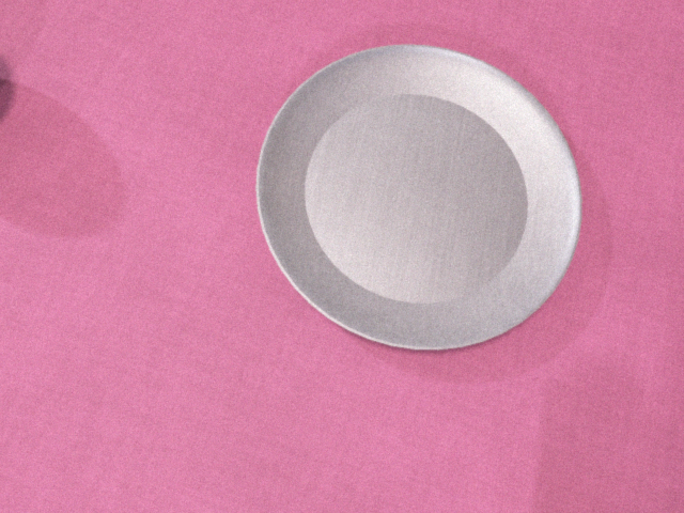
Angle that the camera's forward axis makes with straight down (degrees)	17
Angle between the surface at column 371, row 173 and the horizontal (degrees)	0
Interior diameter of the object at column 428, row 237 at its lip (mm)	144
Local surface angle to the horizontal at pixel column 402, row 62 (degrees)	25
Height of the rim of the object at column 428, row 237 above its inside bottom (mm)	9
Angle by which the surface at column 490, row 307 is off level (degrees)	21
